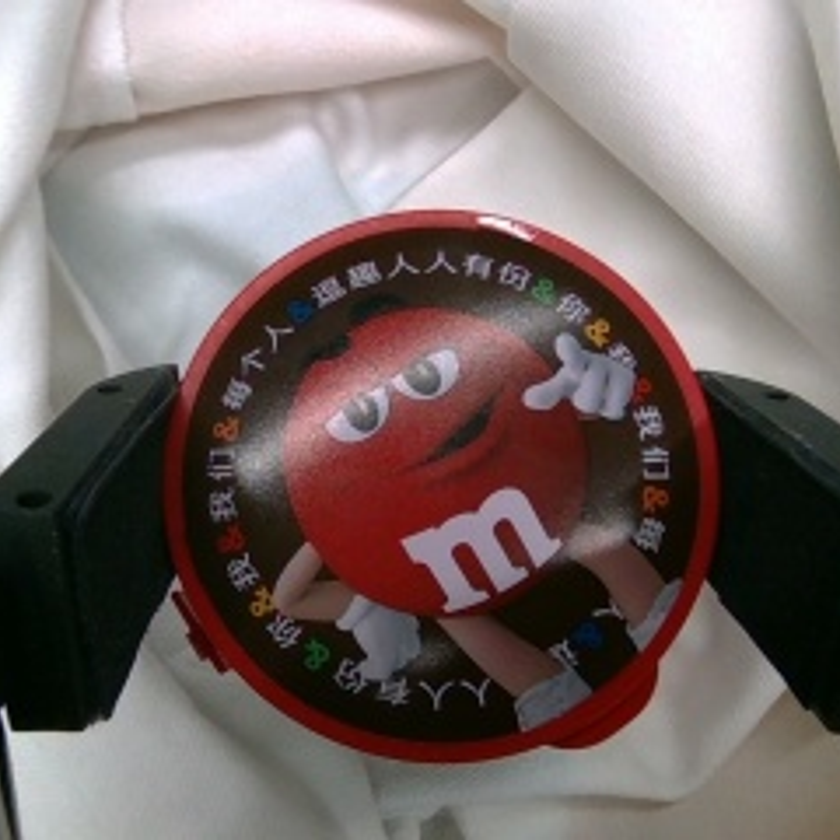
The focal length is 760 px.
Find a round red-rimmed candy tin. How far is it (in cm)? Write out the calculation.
Pixel: (439, 460)
Opposite edges: (442, 211), (442, 761)
Apparent size = 761 − 211 = 550 px
Actual size ≈ 5.5 cm
Distance = focal length × actual size / apparent size = 760 × 5.5 / 550 = 7.6 cm
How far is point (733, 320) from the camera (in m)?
0.181
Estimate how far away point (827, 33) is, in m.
0.153
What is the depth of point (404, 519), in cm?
7.7
